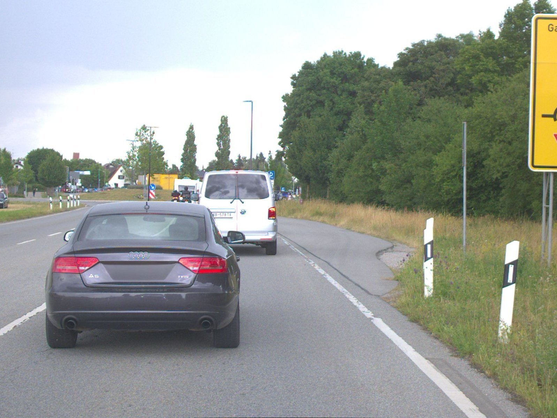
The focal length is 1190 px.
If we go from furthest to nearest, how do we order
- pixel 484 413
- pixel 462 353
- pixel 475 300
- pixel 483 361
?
1. pixel 475 300
2. pixel 462 353
3. pixel 483 361
4. pixel 484 413

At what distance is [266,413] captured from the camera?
8264 mm

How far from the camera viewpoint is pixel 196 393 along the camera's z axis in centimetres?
901

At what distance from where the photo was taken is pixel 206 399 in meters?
8.81

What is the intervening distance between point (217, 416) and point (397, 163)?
56688mm

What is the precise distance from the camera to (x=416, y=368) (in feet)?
34.3

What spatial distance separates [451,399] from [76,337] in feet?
12.3

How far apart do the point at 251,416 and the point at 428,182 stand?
53364 millimetres

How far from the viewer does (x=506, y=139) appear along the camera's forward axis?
47.0m

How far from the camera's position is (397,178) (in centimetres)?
6376

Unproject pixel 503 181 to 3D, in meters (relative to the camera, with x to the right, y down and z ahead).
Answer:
(9.86, -1.18, 52.21)

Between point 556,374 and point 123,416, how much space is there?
344 cm

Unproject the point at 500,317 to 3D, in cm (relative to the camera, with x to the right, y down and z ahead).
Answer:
(256, 125, 1378)

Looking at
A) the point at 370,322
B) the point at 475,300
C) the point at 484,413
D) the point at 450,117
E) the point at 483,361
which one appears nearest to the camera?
the point at 484,413

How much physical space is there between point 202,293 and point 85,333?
112 cm

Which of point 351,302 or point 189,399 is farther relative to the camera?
point 351,302

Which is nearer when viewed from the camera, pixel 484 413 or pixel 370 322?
pixel 484 413

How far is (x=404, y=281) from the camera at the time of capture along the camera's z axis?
20.5 meters

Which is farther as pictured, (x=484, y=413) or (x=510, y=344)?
(x=510, y=344)

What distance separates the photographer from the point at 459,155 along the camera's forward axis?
54427 mm

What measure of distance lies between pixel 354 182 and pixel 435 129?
20573 mm

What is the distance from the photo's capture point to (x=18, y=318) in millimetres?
14039

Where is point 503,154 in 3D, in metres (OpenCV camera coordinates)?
(8.56, -2.07, 45.45)
